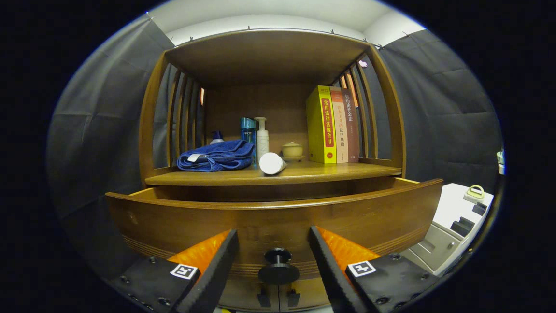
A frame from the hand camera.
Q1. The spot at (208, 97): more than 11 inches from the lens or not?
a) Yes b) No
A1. a

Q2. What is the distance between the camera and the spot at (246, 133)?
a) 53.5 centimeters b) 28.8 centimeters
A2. a

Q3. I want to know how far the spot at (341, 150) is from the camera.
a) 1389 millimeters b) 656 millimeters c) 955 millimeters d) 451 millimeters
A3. d

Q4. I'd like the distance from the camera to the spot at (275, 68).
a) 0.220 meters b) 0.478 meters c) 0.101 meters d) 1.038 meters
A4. b

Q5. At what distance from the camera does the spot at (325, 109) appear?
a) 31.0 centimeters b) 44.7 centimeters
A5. b

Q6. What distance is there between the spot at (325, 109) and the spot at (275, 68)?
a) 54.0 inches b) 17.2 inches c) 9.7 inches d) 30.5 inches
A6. c

